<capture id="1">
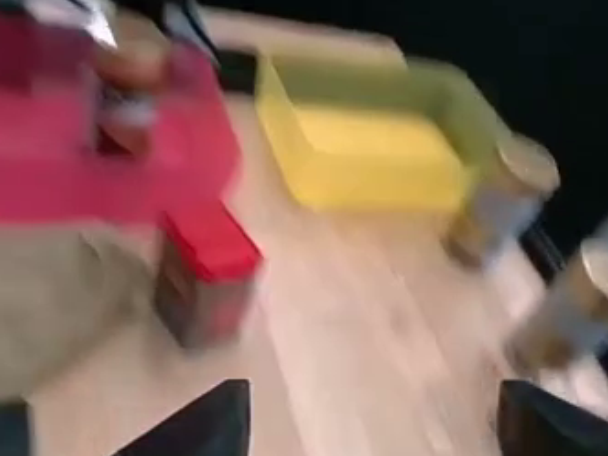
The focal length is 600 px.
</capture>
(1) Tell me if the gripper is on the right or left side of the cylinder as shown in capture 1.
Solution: left
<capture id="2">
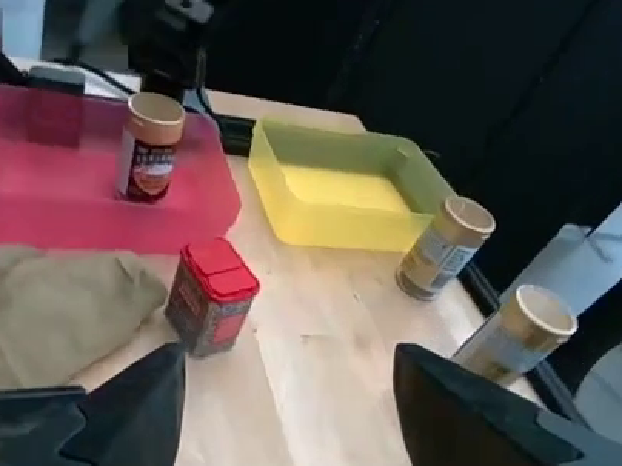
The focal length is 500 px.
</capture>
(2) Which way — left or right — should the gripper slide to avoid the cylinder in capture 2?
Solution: right
